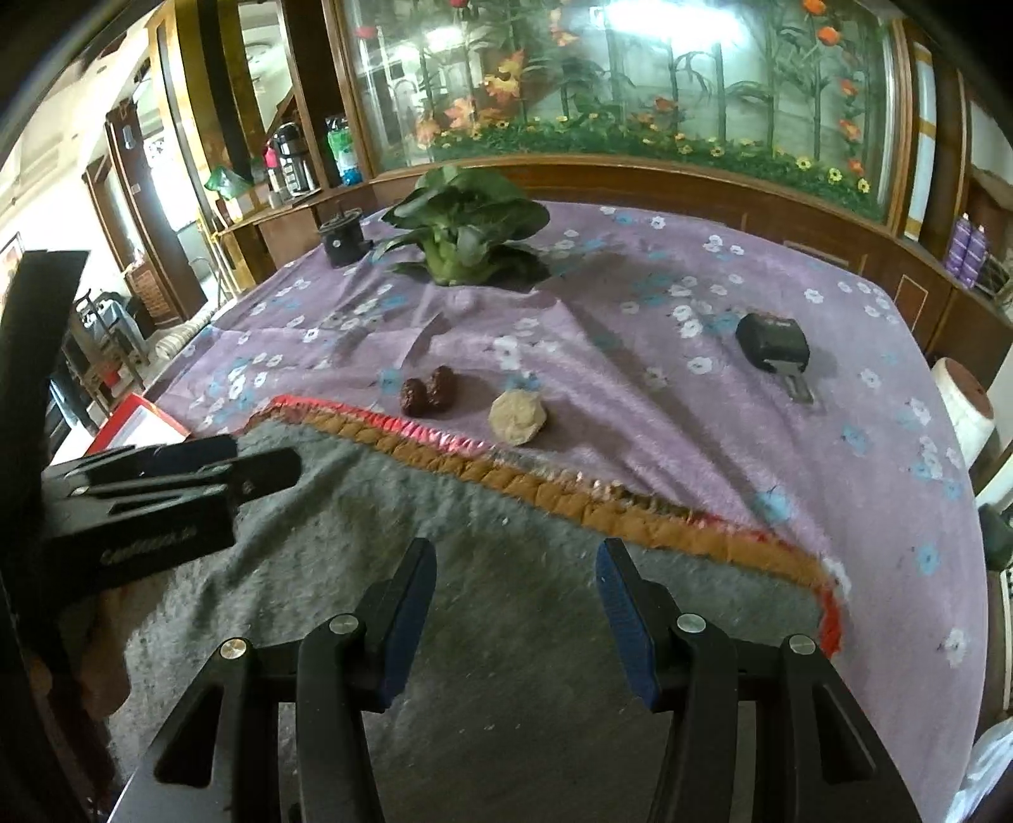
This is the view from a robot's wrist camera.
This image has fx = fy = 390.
If you set aside whichever of the black cylinder at 340,241 and the black key fob is farther from the camera, is the black key fob what remains? yes
Consider two claims. First: the black key fob is farther from the lens than the black cylinder at 340,241. Second: the black cylinder at 340,241 is farther from the lens than the black key fob. Which one is correct, the second claim or the first claim? the second claim
After rotating this photo by 360 degrees, is the pale lumpy fruit at 518,416 to the right or left of the black key fob? left
Sweeping sideways from the photo's centre, which direction gets you to the edge without ever passing the black cylinder at 340,241, left or right? right
If I drag the pale lumpy fruit at 518,416 straight away from the black key fob, which way does it move in the image, right or left? left
